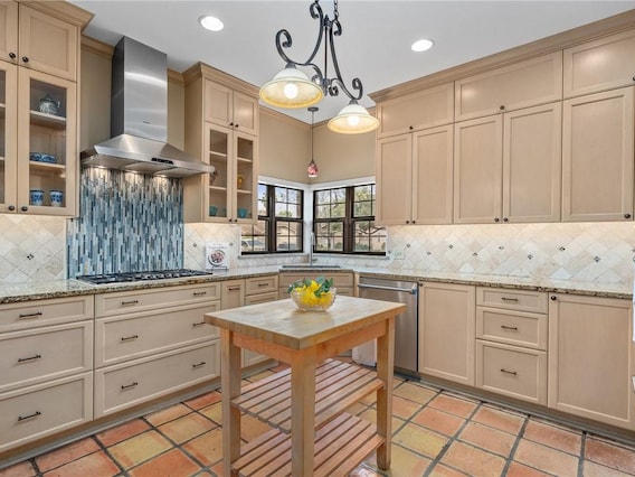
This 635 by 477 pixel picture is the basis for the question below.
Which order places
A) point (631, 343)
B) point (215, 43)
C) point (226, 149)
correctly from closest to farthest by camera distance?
point (631, 343) < point (215, 43) < point (226, 149)

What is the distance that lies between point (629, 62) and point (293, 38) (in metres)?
2.45

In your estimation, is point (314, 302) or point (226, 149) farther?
point (226, 149)

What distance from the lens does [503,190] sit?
10.4ft

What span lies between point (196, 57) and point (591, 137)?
3260mm

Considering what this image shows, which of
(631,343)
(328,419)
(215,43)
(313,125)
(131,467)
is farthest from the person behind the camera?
(313,125)

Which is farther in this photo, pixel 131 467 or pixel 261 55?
pixel 261 55

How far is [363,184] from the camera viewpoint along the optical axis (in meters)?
4.43

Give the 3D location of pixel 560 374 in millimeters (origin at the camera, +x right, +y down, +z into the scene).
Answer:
(1733, 970, 2631)

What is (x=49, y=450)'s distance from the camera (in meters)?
2.14

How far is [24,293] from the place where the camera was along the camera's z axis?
208 cm

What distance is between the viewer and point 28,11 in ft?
7.57

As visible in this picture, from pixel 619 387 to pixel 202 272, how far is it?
126 inches

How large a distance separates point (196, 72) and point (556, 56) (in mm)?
3047

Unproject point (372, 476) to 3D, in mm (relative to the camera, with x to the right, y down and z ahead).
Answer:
(307, 1329, 2021)

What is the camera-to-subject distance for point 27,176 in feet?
7.69

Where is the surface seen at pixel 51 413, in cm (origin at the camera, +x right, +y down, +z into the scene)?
(-164, 108, 215)

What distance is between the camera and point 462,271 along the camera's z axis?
3668 millimetres

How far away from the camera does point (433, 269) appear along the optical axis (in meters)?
3.87

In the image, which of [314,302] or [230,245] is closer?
[314,302]

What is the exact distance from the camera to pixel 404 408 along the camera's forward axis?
2.81 meters

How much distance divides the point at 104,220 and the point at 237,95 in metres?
1.73

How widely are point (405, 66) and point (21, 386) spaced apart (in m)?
3.73
